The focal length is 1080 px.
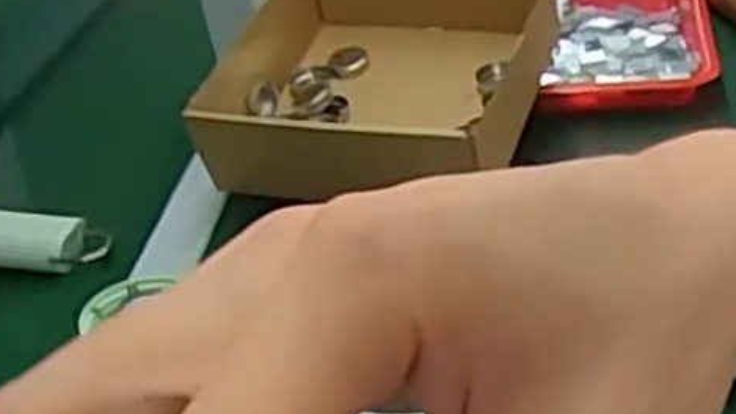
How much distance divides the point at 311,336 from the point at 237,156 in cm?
54.1

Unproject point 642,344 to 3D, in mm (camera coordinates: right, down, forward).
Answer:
(44, 22, 170)

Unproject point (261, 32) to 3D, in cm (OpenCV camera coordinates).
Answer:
(-7.6, -12.5, 77.6)

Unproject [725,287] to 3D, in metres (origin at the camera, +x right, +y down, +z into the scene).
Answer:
(0.061, 0.014, 0.181)

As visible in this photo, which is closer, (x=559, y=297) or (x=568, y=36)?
(x=559, y=297)

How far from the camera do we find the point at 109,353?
0.540 feet

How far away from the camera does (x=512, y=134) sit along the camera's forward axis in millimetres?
672

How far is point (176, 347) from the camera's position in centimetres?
16.6

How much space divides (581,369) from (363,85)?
0.643m

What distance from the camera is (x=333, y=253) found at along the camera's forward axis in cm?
15.4

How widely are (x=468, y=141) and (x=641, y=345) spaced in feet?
1.535

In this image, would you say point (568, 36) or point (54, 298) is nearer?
point (54, 298)

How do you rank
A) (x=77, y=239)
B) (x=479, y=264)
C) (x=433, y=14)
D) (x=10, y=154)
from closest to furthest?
(x=479, y=264)
(x=77, y=239)
(x=433, y=14)
(x=10, y=154)

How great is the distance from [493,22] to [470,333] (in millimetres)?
664

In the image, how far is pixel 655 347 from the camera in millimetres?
171

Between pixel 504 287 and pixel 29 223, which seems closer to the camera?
pixel 504 287

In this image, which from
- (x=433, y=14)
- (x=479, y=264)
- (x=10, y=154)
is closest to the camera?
(x=479, y=264)

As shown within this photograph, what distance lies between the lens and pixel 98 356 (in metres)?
0.164

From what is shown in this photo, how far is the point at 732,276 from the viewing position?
18.2 centimetres

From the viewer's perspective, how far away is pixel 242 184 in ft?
2.346

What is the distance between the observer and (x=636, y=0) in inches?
35.18
